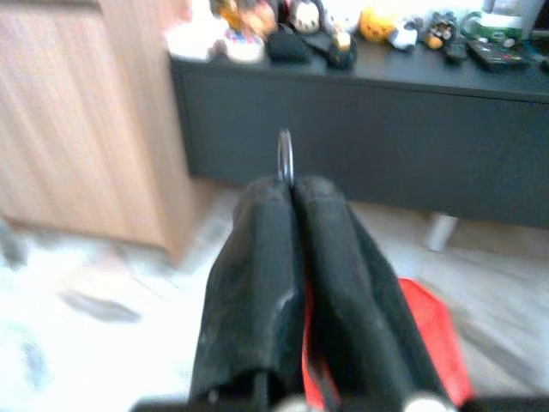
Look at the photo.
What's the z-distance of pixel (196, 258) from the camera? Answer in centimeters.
It's 105.9cm away.

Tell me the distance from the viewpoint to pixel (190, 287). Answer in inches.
The camera is 38.7in from pixel (190, 287).

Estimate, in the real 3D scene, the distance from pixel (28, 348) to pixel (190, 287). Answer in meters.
Close to 0.406m.

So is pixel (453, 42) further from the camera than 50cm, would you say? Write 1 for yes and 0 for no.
1

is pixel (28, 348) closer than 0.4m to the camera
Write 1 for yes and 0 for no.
0

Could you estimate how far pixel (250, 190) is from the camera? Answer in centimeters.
Maybe 8.4cm.

